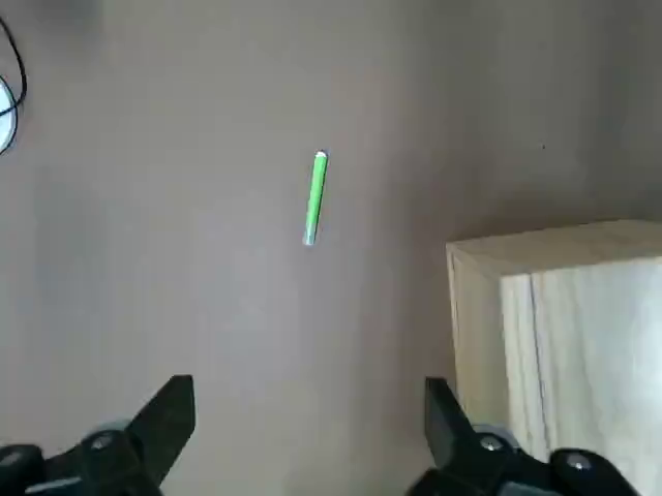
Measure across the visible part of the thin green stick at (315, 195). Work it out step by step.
True span ~ 13.7 cm
Edge pixels: (309, 245), (321, 150)
Apparent span = sqrt((321 - 309)**2 + (245 - 150)**2) = 96 px
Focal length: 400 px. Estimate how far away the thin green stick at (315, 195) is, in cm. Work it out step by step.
Distance from the camera = focal length * true span / apparent span = 400 * 13.7 / 96 = 57.1 cm
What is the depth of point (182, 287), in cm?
60.4
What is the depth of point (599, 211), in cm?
56.6
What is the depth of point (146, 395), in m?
0.636
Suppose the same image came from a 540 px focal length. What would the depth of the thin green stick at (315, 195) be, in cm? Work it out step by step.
Distance from the camera = focal length * true span / apparent span = 540 * 13.7 / 96 = 77.1 cm
